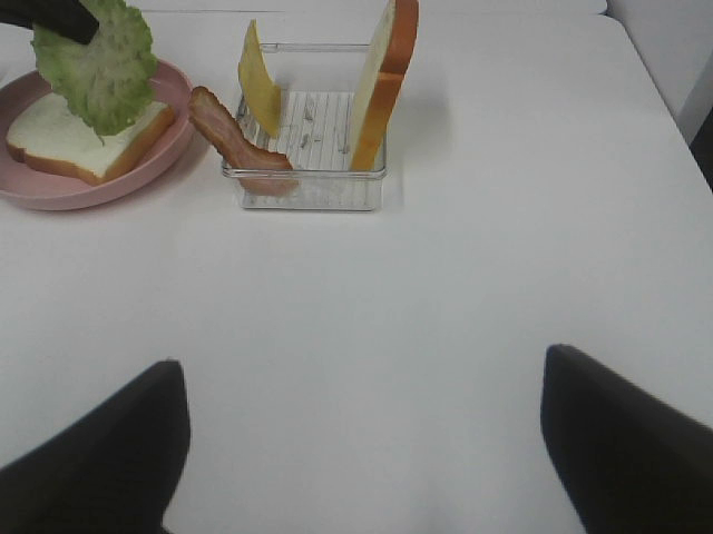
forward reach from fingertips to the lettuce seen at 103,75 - 38.7 centimeters
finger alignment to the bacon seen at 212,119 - Left by 10.5 centimeters and up by 1.0 centimeters
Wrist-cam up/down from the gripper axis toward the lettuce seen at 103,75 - Up
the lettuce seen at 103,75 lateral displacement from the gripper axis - Left by 20.1 centimeters
